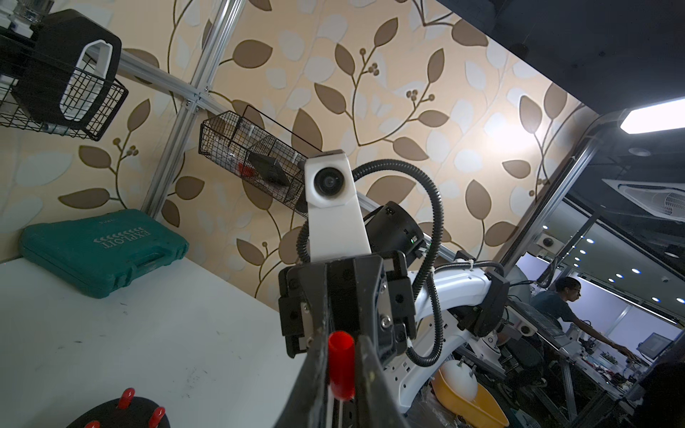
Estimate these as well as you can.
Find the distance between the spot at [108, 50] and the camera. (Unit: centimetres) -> 30.8 centimetres.
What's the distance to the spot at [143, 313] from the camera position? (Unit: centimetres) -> 50.0 centimetres.
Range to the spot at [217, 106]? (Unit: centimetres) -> 69.0 centimetres.
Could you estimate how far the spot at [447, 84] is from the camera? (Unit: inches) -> 26.1 inches.
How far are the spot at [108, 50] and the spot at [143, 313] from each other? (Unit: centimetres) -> 45.4 centimetres.
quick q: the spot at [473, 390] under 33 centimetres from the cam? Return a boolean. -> False
